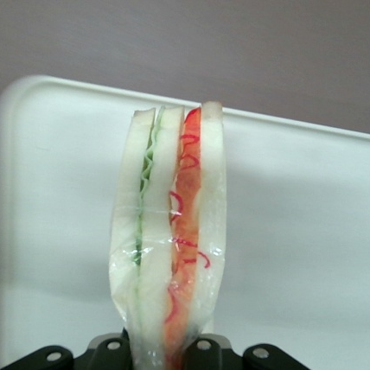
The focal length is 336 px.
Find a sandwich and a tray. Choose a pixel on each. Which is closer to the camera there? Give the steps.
Sandwich: pixel (169, 259), depth ≈ 12.7 cm
Tray: pixel (327, 242), depth ≈ 27.8 cm
Compare the depths: 12.7 < 27.8
Closer to the camera: sandwich
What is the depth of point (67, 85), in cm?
23.7
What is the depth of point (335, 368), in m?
0.314
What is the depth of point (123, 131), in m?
0.248
